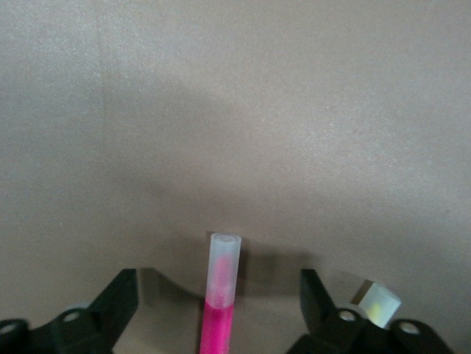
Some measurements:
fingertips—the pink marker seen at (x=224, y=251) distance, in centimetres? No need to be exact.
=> 3
